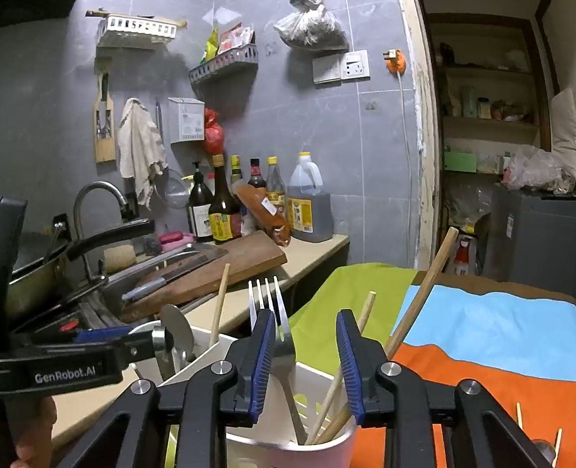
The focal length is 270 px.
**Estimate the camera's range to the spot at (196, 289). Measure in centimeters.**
48.4 centimeters.

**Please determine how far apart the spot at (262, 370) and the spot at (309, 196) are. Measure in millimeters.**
665 millimeters.

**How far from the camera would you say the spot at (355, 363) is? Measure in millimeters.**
80 millimeters.

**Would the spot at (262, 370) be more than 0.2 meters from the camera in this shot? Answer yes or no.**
No.

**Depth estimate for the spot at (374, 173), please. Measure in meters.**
0.705 meters.

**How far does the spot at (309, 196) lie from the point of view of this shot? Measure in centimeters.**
72.5 centimeters.

